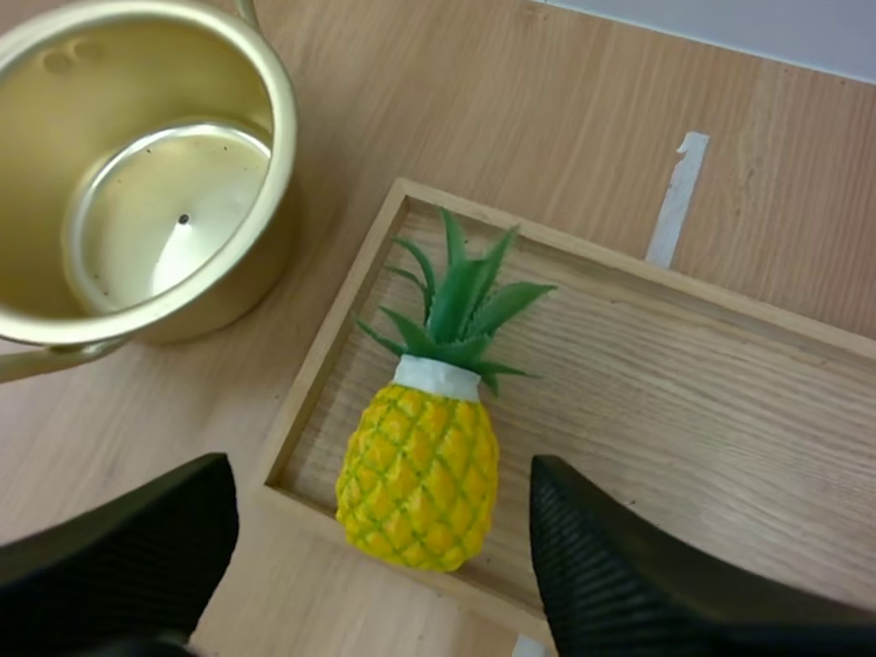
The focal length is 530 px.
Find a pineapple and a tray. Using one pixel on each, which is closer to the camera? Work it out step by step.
Pineapple: at (418, 482), depth ~ 17.4 cm
Tray: at (719, 409), depth ~ 22.7 cm
Compare the depths: 17.4 < 22.7
Closer: pineapple
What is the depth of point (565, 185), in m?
0.273
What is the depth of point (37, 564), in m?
0.065
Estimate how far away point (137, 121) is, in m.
0.283
